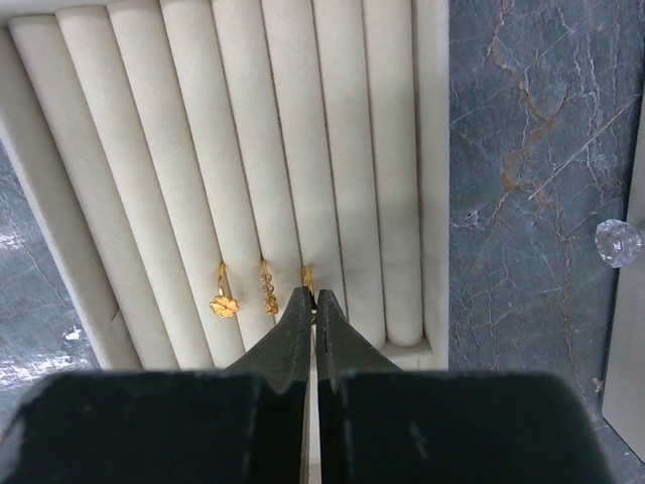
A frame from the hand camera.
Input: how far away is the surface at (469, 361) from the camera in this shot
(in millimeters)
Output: Estimated at 197 millimeters.
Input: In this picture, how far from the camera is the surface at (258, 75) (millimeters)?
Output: It's about 125 millimeters away.
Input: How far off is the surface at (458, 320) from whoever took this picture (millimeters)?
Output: Close to 186 millimeters.
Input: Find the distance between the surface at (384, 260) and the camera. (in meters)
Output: I'd say 0.155 meters.
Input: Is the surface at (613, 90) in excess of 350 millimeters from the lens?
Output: No.
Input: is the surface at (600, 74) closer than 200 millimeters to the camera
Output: Yes.
